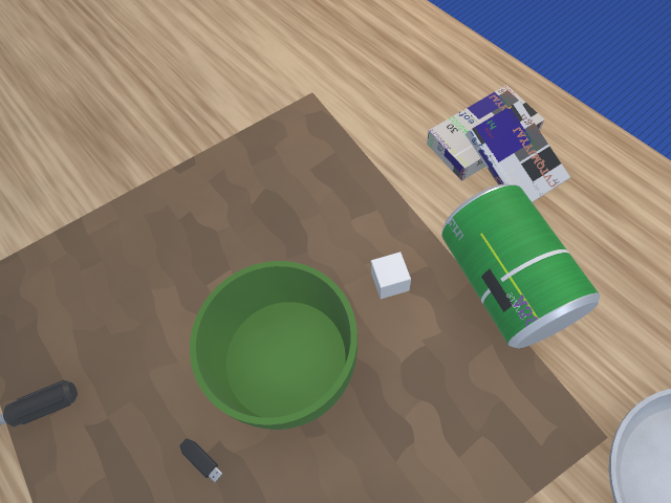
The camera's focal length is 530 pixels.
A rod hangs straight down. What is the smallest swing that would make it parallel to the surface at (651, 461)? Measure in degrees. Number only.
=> 90
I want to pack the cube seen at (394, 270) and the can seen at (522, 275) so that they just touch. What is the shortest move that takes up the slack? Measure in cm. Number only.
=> 3.6
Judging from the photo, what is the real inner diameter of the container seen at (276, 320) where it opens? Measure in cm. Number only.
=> 11.0
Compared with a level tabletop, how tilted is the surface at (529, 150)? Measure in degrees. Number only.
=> 21
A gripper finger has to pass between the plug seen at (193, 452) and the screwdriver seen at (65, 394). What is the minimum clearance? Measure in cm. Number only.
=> 9.5
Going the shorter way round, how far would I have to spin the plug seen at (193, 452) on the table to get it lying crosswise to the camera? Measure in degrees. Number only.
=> 40
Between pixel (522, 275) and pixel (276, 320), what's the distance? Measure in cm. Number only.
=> 19.8
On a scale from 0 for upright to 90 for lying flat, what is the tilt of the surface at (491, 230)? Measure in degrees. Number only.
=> 65
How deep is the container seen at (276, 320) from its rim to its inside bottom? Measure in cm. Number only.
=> 5.8
